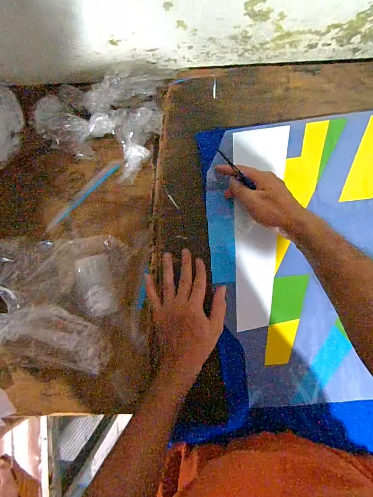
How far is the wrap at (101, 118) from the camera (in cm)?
49.5
